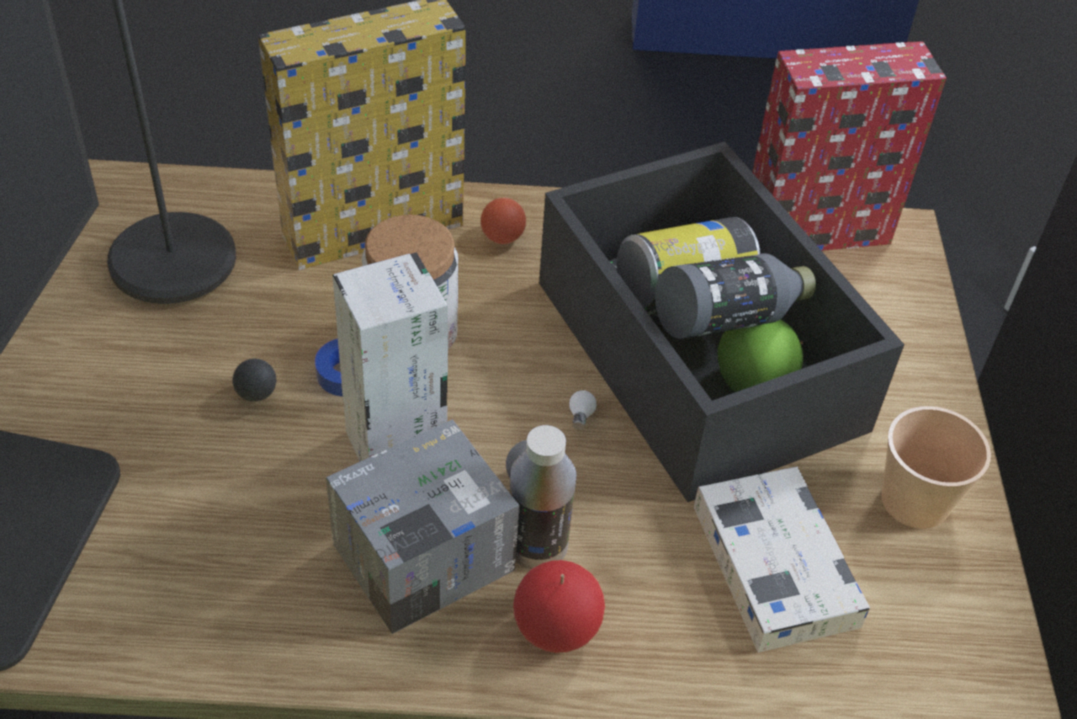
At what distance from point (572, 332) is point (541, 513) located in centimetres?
28.9

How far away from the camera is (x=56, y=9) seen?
9.758 ft

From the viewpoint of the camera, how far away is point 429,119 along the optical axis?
4.248 feet

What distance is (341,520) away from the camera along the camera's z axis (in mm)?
1082

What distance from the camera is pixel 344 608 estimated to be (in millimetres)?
1099

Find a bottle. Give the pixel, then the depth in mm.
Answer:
(729, 294), 1157 mm

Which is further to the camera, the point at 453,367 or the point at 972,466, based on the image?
the point at 453,367

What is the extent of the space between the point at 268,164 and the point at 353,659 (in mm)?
1750

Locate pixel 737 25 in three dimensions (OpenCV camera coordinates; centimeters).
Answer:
(43.2, -72.4, 292.2)

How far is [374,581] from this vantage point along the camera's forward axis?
1.067m

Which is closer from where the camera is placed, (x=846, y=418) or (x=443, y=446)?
(x=443, y=446)

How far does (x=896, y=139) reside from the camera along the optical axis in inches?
51.92

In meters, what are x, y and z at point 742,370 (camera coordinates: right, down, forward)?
(0.185, 0.010, 1.221)

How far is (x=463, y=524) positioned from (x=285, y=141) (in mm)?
418

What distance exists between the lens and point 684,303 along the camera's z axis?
1.158 m

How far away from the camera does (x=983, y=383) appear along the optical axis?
1670mm

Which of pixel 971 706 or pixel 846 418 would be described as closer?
pixel 971 706

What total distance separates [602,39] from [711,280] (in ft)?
6.424
